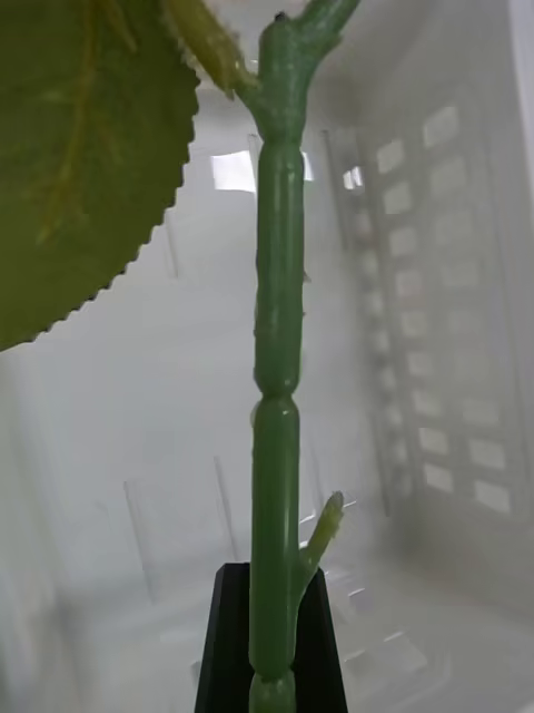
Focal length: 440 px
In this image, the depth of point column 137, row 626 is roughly 24.7 cm.
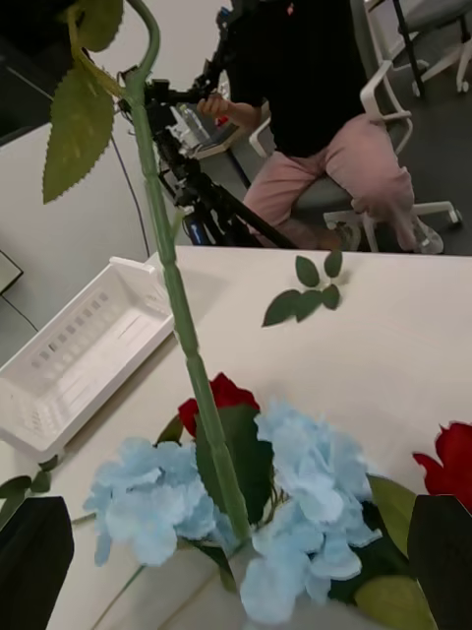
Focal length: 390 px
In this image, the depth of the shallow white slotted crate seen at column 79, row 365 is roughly 83.8 cm.
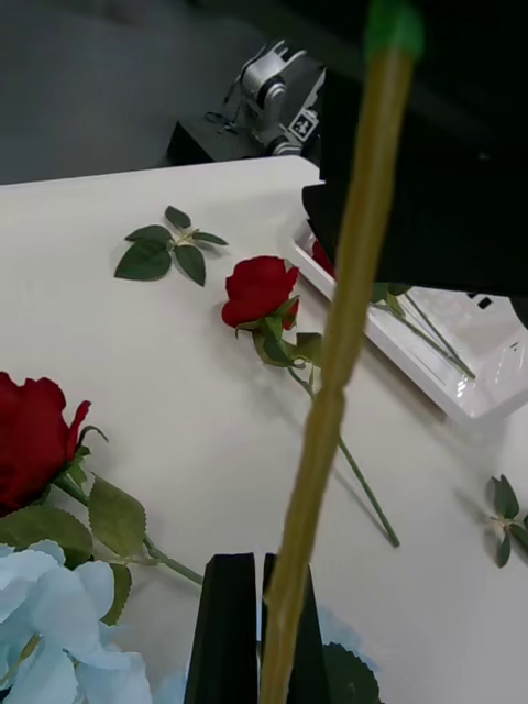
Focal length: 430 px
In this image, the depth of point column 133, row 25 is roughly 302.2 cm.
